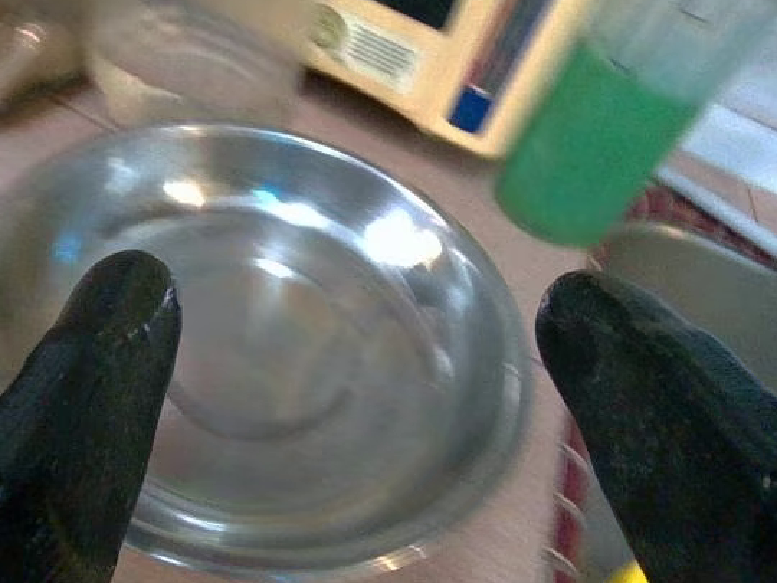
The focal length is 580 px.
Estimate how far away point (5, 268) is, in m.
0.160
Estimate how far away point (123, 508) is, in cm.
7.6
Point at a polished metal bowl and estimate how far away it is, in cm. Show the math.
Location: (346, 406)
Opposite edges: (73, 151), (436, 533)
Size in the image = √((436 − 73)² + (533 − 151)²) = 527 px
Real size ≈ 16.0 cm
Distance = focal length × real size / size in the image = 580 × 16.0 / 527 = 17.6 cm
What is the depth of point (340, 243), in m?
0.224
